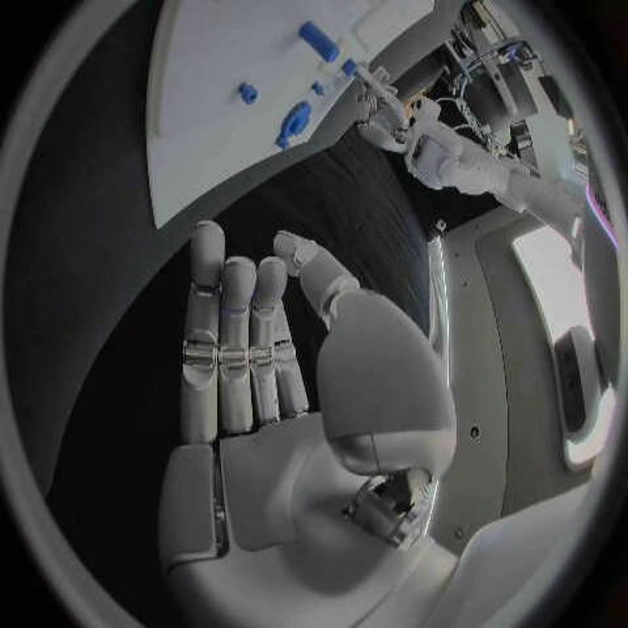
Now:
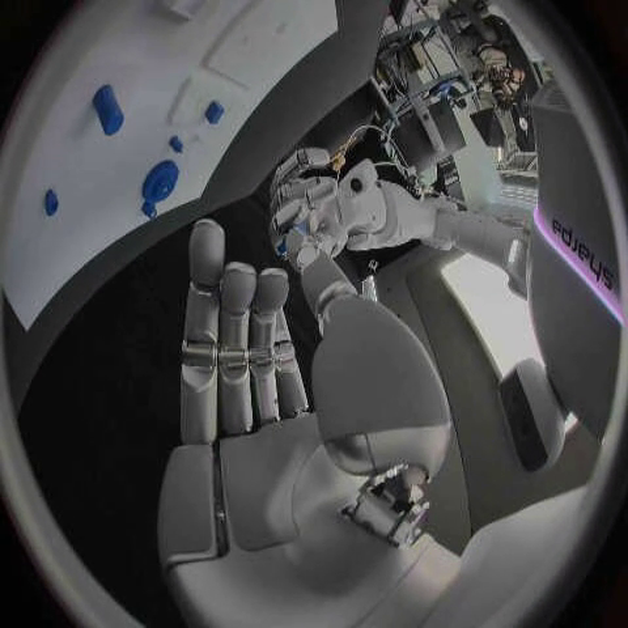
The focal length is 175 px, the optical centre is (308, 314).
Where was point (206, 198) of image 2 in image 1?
[311, 142]
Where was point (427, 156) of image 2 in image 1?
[500, 116]
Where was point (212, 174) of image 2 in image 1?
[322, 121]
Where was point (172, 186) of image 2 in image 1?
[304, 124]
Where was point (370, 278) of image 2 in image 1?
[437, 239]
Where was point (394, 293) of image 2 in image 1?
[462, 259]
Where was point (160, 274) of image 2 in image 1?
[250, 216]
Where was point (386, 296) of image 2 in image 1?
[454, 261]
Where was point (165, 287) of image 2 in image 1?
[256, 228]
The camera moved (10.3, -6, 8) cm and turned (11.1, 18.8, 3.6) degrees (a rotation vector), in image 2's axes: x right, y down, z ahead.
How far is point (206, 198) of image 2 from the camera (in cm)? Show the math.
Same point in image 1: (311, 142)
Lens distortion: too large to triangulate
Depth by eye: about 36.6 cm
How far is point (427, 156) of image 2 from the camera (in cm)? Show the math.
Same point in image 1: (500, 116)
Lens distortion: too large to triangulate
Depth by eye: about 78.6 cm
